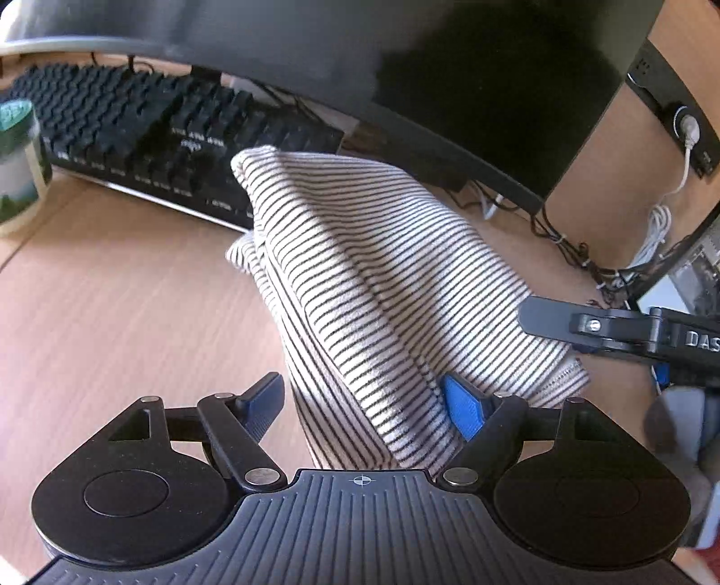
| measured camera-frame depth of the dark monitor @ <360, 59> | 212 millimetres |
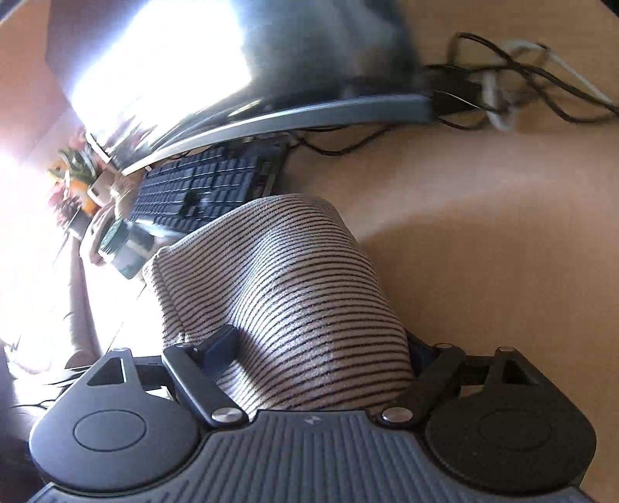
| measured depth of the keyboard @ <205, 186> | 330 millimetres |
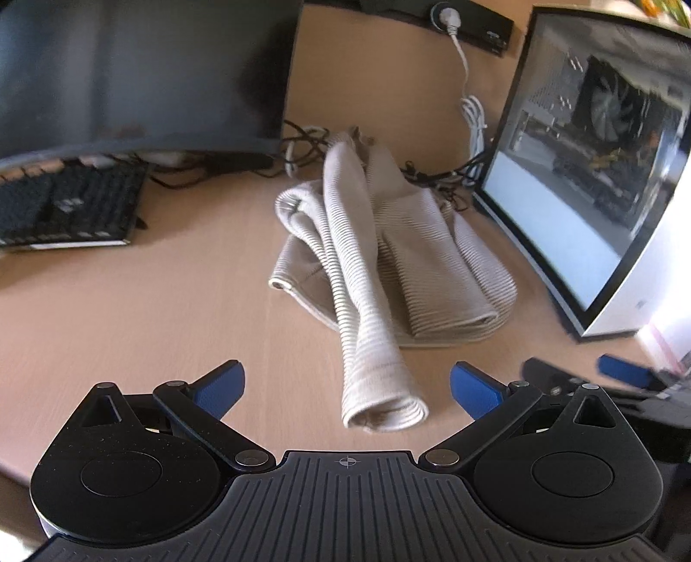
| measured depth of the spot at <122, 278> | 315 millimetres |
